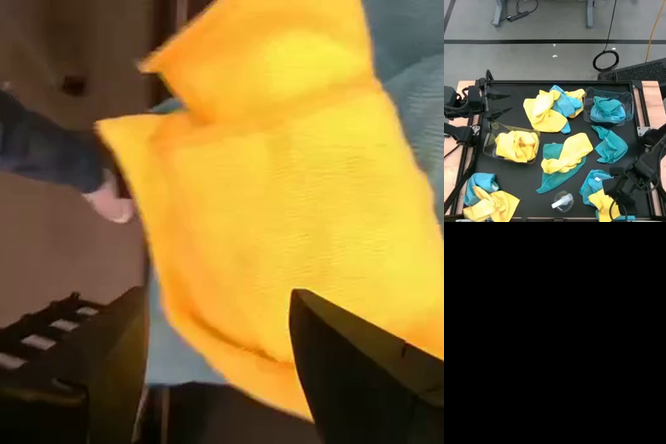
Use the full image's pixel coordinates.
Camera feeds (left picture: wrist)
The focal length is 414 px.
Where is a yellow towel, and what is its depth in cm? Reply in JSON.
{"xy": [310, 217], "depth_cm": 14.4}
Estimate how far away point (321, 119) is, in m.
0.14
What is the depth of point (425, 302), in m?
0.14
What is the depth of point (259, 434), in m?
0.26
